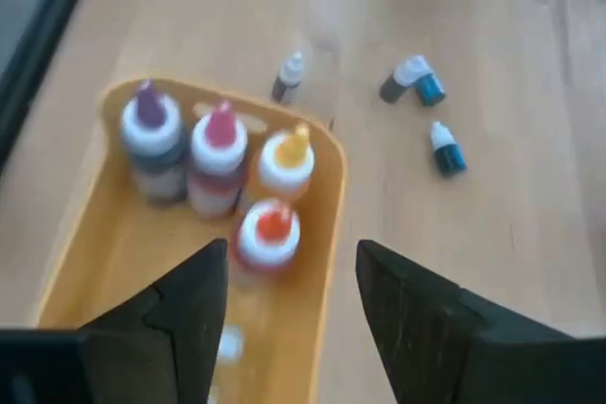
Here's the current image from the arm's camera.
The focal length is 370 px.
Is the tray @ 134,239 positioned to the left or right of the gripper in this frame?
Compared with the jaws, the tray @ 134,239 is off to the left.
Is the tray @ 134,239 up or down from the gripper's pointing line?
In the gripper frame, the vertical direction toward the tray @ 134,239 is down.
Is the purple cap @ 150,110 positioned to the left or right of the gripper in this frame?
Compared with the jaws, the purple cap @ 150,110 is off to the left.
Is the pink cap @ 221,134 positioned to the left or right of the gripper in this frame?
Compared with the jaws, the pink cap @ 221,134 is off to the left.
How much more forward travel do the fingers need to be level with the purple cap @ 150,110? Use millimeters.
Only counting the approach direction, the purple cap @ 150,110 is forward of the fingertip plane by 64mm.
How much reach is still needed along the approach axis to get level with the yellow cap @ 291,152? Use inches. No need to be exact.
To be level with the yellow cap @ 291,152, the gripper must still advance 3in.
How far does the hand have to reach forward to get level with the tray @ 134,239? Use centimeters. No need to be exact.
The tray @ 134,239 lies ahead of the gripper tips, along the gripper axis, by 12cm.
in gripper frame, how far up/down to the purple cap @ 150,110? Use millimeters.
For the arm to point straight at the purple cap @ 150,110, its up/down shift in gripper coordinates is 37mm up.
